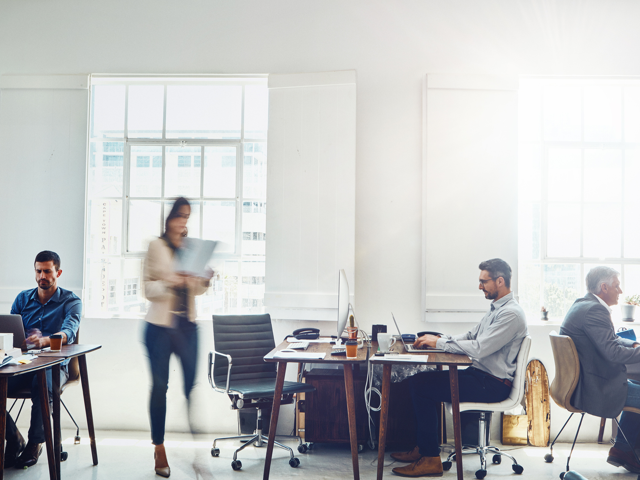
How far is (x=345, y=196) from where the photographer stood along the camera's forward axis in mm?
4245

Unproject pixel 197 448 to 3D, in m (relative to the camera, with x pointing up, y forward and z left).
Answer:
(-1.69, 3.87, 0.99)

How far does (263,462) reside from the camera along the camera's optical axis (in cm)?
355

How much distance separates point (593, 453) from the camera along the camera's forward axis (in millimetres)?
3787

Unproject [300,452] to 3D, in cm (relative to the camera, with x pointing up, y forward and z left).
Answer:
(-168, 376, 15)

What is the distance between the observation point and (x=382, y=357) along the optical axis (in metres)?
3.04

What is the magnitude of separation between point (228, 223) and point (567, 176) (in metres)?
3.29

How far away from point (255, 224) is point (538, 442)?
10.3ft

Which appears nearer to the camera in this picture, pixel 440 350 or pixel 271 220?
pixel 440 350

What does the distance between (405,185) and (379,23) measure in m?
1.54

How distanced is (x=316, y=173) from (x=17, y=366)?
2641 millimetres

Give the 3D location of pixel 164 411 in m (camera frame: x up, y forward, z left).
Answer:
(-1.14, 3.17, 1.03)

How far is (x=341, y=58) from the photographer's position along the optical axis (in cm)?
443

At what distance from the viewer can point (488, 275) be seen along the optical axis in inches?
135

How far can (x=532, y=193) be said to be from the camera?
4526 mm

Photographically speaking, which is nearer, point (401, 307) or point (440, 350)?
point (440, 350)

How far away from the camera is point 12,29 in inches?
185

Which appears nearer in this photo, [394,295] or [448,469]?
[448,469]

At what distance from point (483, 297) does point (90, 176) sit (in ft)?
12.6

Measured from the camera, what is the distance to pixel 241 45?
14.8ft

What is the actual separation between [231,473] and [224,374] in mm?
794
